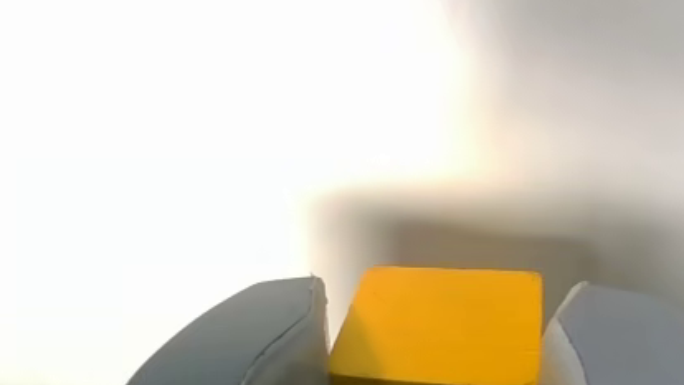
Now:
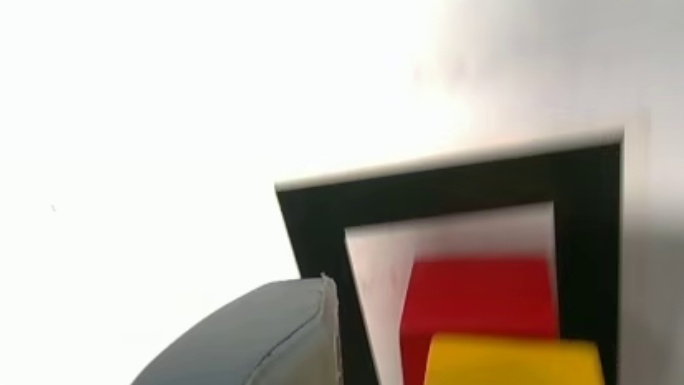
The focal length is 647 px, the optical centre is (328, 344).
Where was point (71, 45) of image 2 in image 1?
[110, 373]
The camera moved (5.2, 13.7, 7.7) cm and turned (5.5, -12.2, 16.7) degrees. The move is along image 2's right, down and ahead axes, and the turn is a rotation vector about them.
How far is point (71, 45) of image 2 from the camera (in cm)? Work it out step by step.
Match in image 1: (110, 373)
Lens distortion: small
Without the rotation = (110, 373) rotated by (-5.5, 12.2, -16.7) degrees = (277, 473)
Parallax in y = 473 − 45 = 428 px
Pixels from centre = 473 − 344 = 129 px
Depth = (focal length × move down − pixels from centre × move ahead) ÷ parallax = (647 × 13.7 − 129 × 7.7) ÷ 428 = (8863.9 − 993.3) ÷ 428 = 7870.6 ÷ 428 = 18.4 cm
